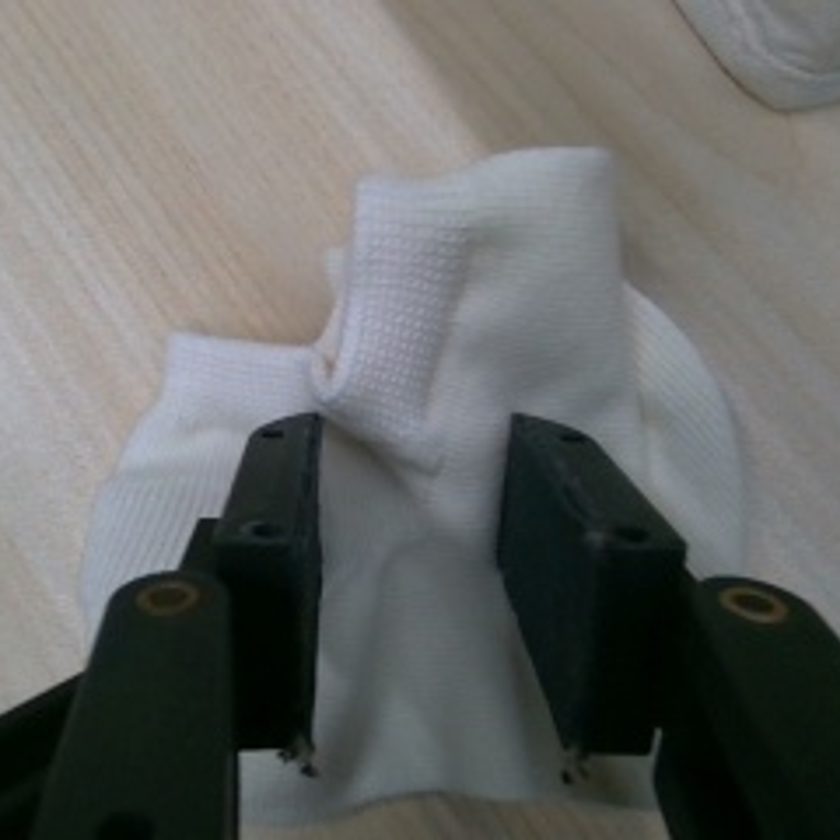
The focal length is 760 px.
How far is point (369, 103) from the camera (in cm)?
12.1
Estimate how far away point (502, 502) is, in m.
0.09
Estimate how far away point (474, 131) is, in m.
0.12
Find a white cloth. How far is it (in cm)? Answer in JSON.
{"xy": [491, 323], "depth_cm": 10.0}
